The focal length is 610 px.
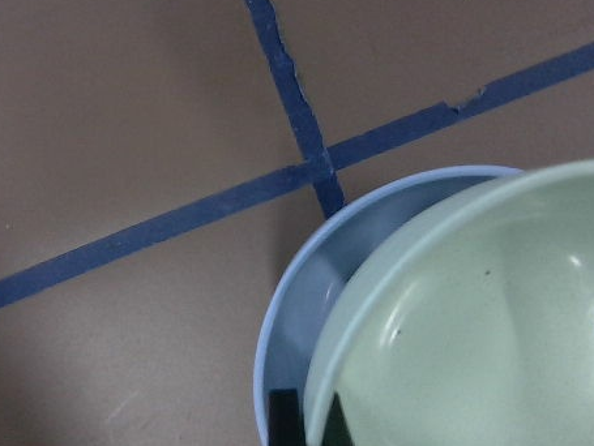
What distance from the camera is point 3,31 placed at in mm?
211

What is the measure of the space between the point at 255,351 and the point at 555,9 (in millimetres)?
176

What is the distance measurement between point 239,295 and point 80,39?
0.113 meters

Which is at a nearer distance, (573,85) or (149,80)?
(149,80)

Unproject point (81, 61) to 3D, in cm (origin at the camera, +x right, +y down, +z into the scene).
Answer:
(-7.9, -5.9, 21.7)

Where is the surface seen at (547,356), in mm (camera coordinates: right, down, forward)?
(76, 41, 190)

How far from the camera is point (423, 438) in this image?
19.0cm

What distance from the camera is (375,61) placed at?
0.757ft

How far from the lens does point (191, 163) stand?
0.228 m

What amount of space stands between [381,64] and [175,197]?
0.306ft

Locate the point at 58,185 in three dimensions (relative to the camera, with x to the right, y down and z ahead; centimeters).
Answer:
(-9.0, -1.4, 22.3)

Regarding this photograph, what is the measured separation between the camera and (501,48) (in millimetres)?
236

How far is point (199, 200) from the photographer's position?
0.231 meters

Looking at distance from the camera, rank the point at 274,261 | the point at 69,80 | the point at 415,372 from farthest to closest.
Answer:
the point at 274,261 > the point at 69,80 > the point at 415,372

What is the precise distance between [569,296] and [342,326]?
73 millimetres

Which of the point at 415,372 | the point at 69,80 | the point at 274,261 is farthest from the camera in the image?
the point at 274,261

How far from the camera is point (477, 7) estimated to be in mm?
232

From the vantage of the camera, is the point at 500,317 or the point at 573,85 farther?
the point at 573,85

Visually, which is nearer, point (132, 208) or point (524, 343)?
point (524, 343)

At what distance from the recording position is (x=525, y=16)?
0.236 metres

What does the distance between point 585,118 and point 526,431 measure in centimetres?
12.6

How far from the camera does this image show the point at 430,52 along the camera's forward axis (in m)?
0.233

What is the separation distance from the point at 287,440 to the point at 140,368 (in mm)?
122
